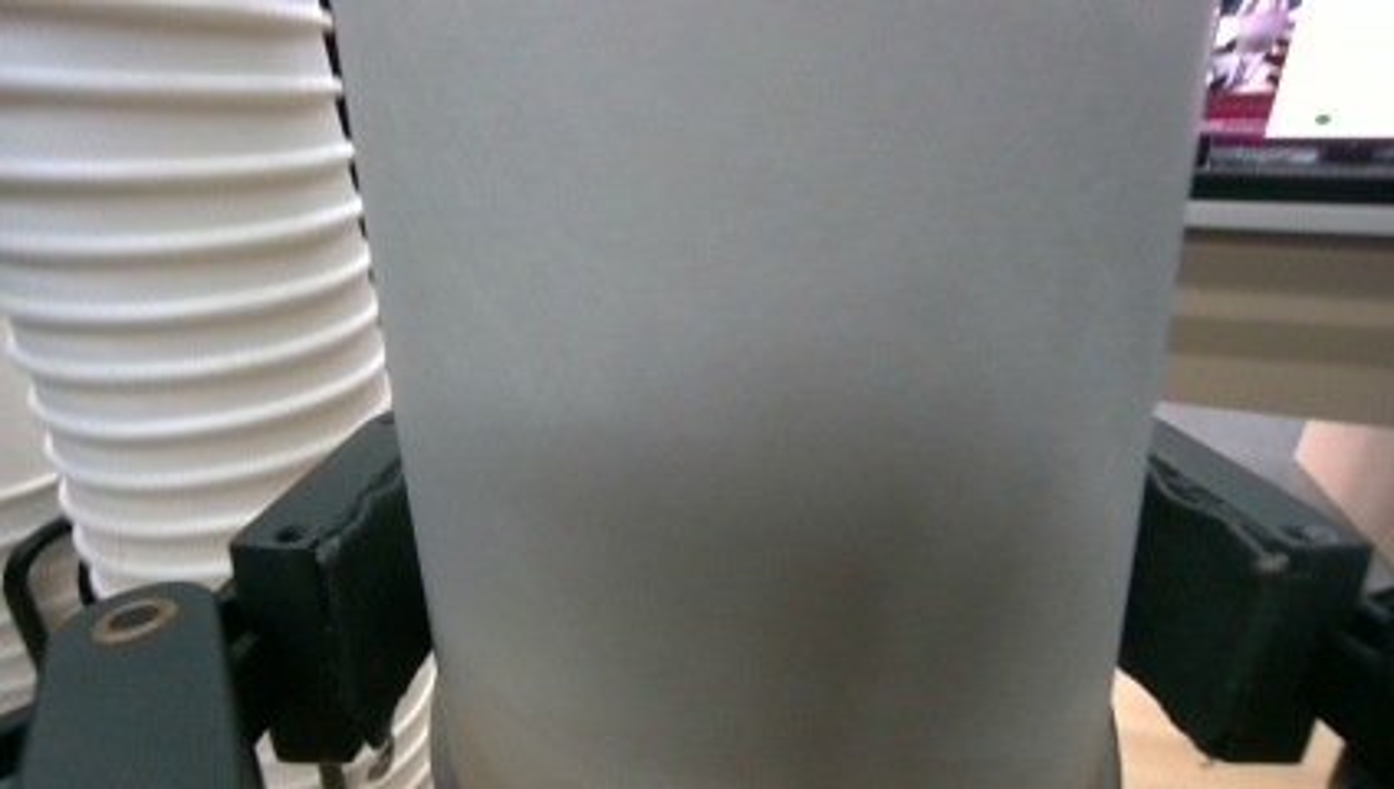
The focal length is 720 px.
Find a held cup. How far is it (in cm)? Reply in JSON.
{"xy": [774, 379], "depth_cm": 4.7}
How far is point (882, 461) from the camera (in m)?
0.049
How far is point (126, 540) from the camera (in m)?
0.183
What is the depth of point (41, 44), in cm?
13.6
